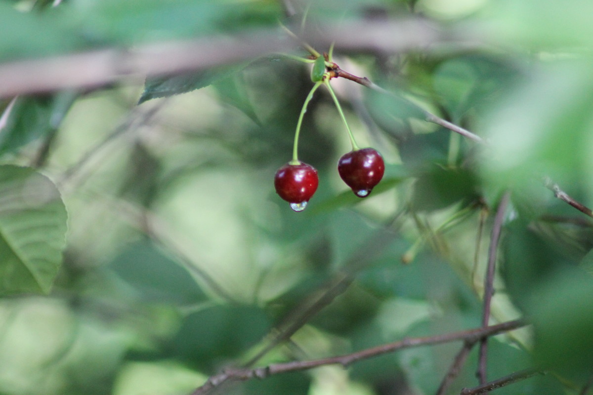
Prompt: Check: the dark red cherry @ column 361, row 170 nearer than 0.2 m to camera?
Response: no

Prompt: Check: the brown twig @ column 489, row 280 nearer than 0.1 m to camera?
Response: no

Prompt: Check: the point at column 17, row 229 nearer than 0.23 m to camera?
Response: no

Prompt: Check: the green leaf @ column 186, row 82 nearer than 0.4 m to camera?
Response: yes

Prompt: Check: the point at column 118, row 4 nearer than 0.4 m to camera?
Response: yes

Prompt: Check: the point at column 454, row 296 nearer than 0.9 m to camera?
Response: yes

